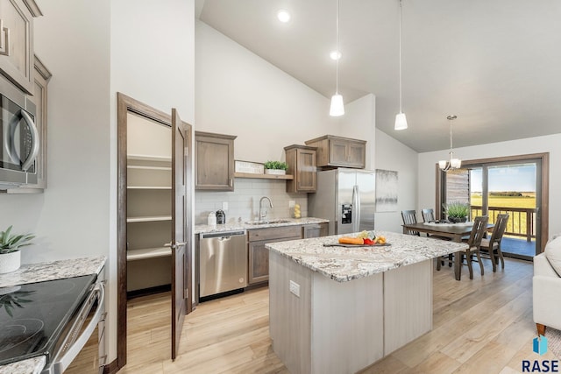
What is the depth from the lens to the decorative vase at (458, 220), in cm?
463.3
